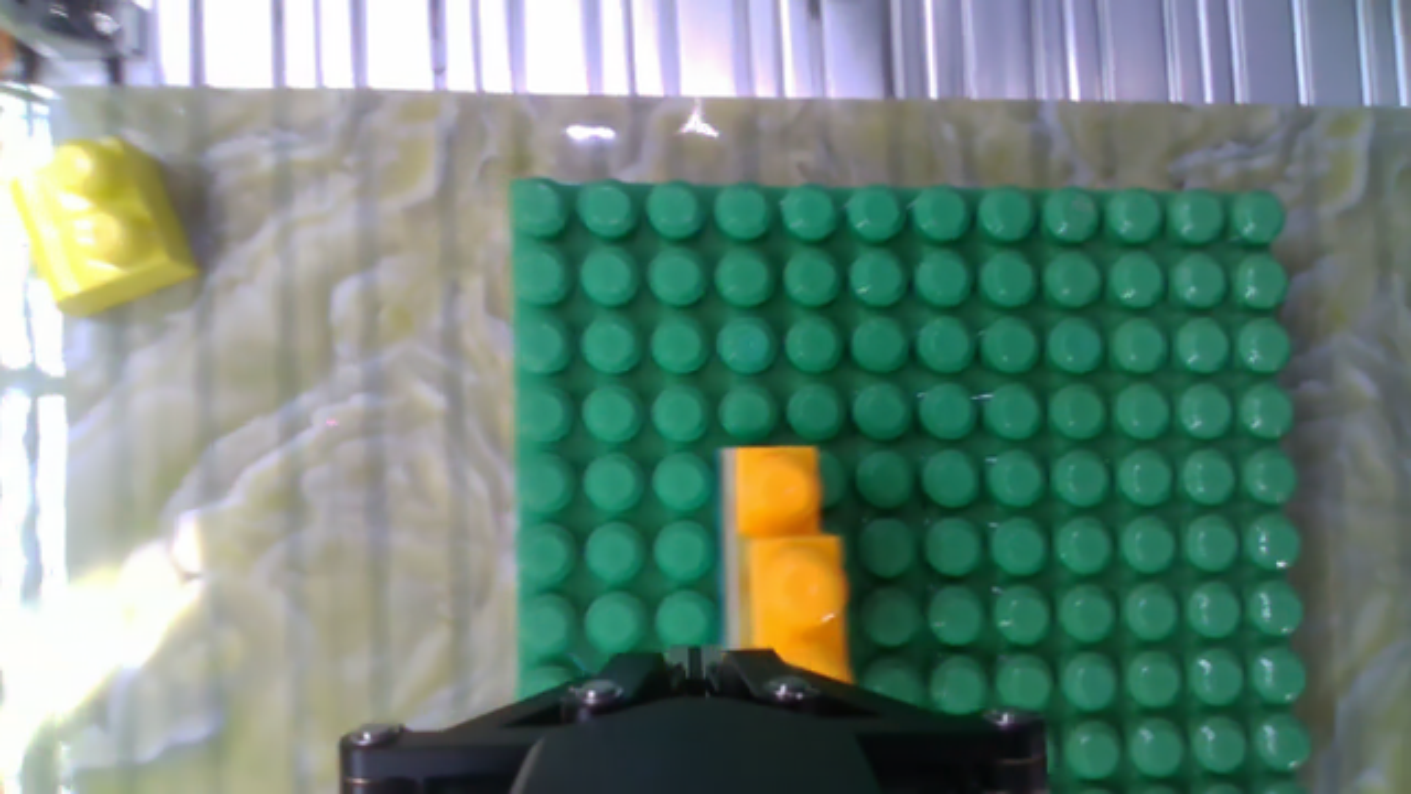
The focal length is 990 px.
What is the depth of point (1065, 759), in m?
0.475
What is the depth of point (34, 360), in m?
0.491
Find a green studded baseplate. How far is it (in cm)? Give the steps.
Position in the image: (1017, 342)
Edges: (519, 482), (1290, 493)
Apparent size = √((1290 − 519)² + (493 − 482)²) = 771 px
Physical size ≈ 37.2 cm
Depth = focal length × physical size ÷ apparent size = 990 × 37.2 ÷ 771 = 47.8 cm
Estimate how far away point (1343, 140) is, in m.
0.570
